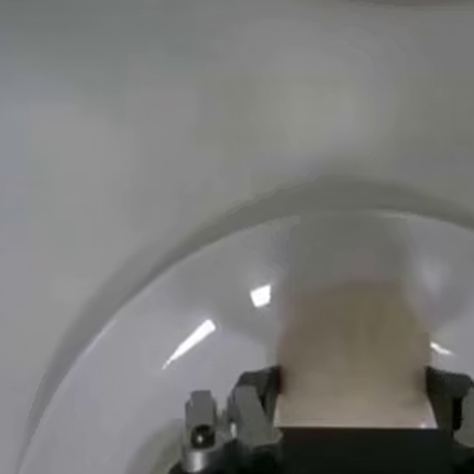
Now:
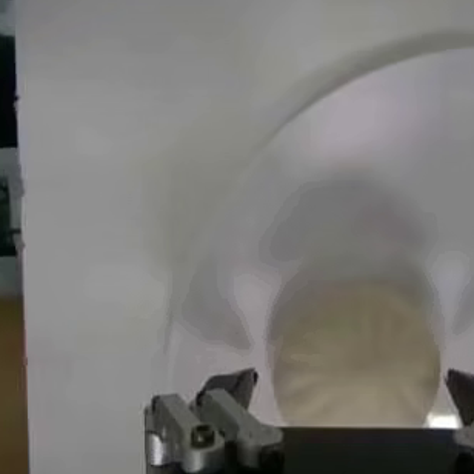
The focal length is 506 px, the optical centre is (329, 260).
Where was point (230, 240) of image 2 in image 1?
[83, 405]
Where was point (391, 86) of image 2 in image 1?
[252, 250]
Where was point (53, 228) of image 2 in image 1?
out of view
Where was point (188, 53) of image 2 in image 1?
[55, 195]
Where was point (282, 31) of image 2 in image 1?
[155, 175]
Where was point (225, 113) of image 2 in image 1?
[92, 259]
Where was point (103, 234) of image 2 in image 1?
out of view
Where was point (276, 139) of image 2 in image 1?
[133, 302]
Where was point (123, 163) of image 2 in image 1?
out of view
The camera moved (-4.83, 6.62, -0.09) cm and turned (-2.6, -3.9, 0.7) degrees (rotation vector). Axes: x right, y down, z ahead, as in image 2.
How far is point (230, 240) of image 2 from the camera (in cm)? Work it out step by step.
Match in image 1: (83, 405)
Lens distortion: small
With the camera's turn undone = (83, 405) rotated by (2.6, 3.9, -0.7) degrees = (128, 379)
Parallax in y = 379 − 240 = 139 px
Pixels from centre = 379 − 260 = 119 px
Depth = (focal length × move down − pixels from centre × move ahead) / parallax = (506 × 6.62 − 119 × (-0.09)) / 139 = (3349.72 − (-10.71)) / 139 = 3360.43 / 139 = 24.2 cm
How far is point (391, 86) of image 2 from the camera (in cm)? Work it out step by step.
Match in image 1: (252, 250)
Lens distortion: small
With the camera's turn undone = (252, 250) rotated by (2.6, 3.9, -0.7) degrees = (287, 228)
Parallax in y = 228 − 86 = 142 px
Pixels from centre = 228 − 260 = -32 px
Depth = (focal length × move down − pixels from centre × move ahead) / parallax = (506 × 6.62 − (-32) × (-0.09)) / 142 = (3349.72 − 2.88) / 142 = 3346.84 / 142 = 23.6 cm
